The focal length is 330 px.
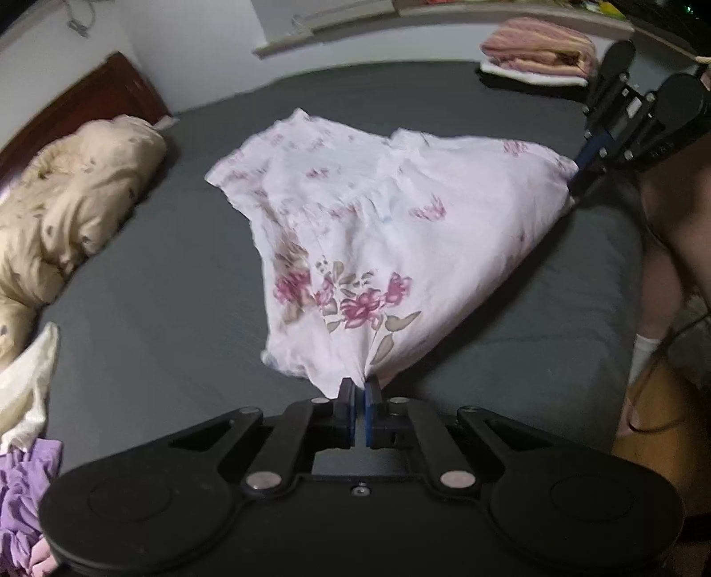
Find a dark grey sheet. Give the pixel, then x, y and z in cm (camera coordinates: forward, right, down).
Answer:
(147, 284), at (34.1, -25.8, -2.4)

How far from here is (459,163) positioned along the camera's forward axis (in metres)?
0.23

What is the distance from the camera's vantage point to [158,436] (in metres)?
0.20

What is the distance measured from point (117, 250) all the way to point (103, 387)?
0.983 ft

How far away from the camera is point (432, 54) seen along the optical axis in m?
0.59

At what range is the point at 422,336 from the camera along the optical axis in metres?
0.17

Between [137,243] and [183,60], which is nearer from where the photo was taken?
[137,243]

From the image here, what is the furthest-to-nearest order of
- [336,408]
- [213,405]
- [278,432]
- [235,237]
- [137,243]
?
[137,243] > [235,237] > [213,405] > [336,408] > [278,432]

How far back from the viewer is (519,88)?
409 mm

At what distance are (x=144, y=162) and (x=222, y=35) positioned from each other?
0.74m

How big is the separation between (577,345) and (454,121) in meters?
0.34

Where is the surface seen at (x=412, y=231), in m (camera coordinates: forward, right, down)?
(0.202, 0.032, -0.045)

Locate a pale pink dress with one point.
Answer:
(378,221)

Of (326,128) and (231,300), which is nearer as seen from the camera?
(231,300)

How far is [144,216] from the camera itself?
1.605 feet

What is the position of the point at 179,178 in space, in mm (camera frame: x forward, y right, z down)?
(553, -359, -249)

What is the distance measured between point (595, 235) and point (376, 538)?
26.7 centimetres

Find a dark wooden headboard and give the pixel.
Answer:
(84,111)

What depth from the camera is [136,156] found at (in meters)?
0.51

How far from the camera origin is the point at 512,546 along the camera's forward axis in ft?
0.13

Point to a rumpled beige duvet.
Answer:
[66, 208]
